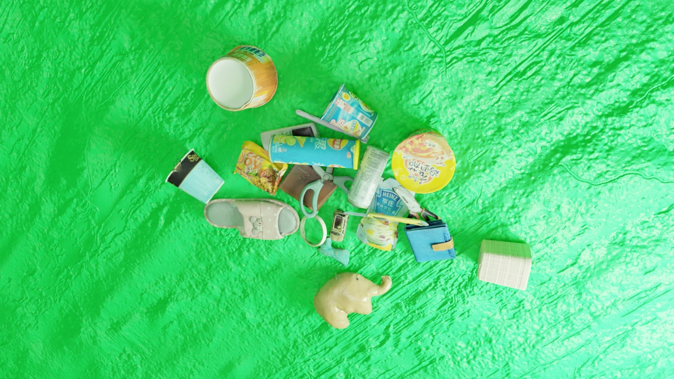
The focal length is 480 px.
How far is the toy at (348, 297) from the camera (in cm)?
130.3
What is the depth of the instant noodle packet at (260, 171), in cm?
123.2
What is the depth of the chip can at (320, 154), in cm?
114.9
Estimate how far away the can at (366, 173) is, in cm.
115.4
